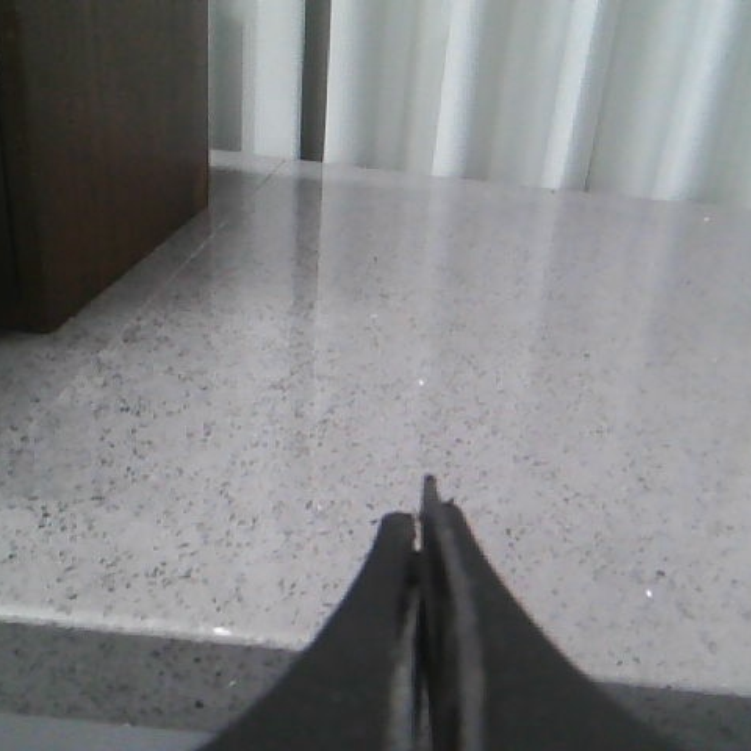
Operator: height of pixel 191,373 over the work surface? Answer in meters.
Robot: 0.000 m
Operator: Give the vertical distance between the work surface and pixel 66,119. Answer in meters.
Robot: 0.095 m
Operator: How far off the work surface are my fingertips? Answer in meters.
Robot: 0.088 m
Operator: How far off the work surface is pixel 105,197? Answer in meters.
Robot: 0.050 m
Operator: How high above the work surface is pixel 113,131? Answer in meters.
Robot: 0.082 m
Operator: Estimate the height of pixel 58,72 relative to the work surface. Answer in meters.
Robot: 0.115 m
